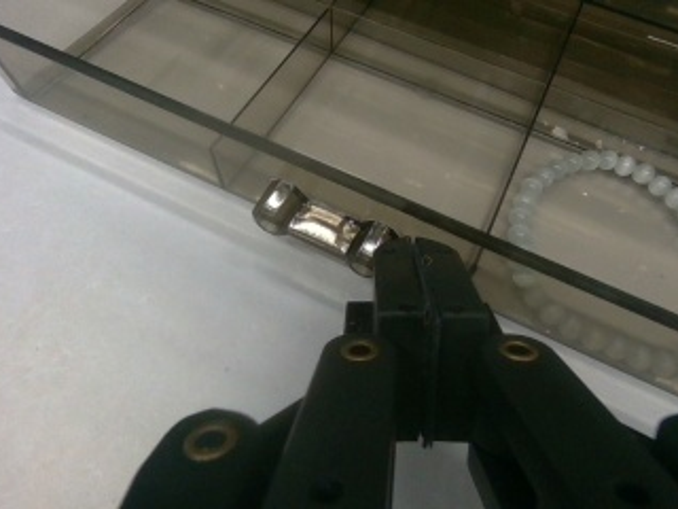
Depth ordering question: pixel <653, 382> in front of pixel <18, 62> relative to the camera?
yes

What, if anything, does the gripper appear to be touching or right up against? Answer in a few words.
A shiny silver metal piece

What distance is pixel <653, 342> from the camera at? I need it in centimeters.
about 9.3 centimeters

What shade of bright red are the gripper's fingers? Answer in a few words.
They're black, not red

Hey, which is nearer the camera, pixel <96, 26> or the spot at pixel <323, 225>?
the spot at pixel <323, 225>

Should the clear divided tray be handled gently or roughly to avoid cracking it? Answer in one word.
Gently

